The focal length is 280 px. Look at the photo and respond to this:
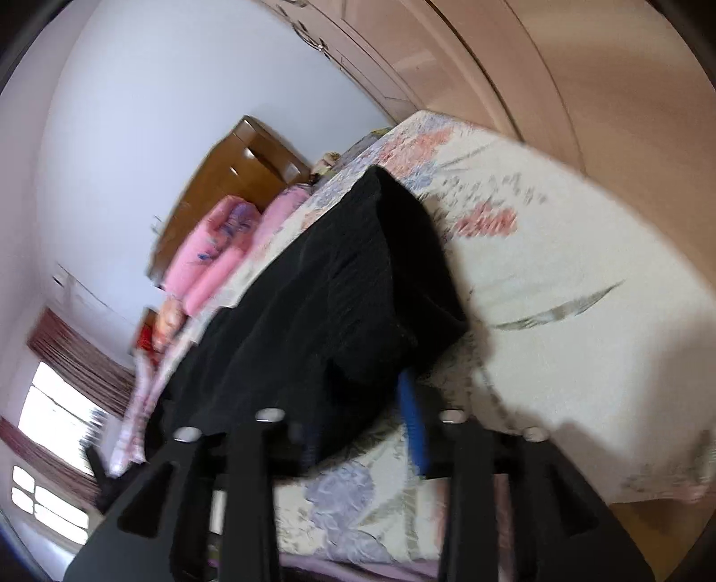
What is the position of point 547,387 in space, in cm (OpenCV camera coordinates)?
(7.3, 3.5, 8.5)

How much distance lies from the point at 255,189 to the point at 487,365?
1.778 metres

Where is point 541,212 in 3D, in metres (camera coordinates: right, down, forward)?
(0.105, -0.048, 0.129)

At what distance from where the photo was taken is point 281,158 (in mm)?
1526

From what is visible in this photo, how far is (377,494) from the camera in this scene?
10.7 cm

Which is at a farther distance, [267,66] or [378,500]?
[267,66]

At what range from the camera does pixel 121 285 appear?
2.231 m

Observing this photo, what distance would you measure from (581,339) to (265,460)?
11.7 centimetres

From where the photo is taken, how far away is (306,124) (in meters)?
1.467

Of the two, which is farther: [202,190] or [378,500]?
[202,190]

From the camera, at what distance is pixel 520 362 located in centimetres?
10.0

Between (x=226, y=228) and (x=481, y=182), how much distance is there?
1.404 meters

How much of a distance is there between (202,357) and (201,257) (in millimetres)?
1151

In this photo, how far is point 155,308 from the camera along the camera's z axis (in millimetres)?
2497

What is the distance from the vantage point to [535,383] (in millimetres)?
89

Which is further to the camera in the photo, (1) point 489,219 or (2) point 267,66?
(2) point 267,66

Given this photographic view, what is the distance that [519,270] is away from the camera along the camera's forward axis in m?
0.124

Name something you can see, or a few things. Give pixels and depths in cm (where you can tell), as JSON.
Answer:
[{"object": "bedspread", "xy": [559, 268], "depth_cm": 10.6}, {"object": "pants", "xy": [313, 313]}]
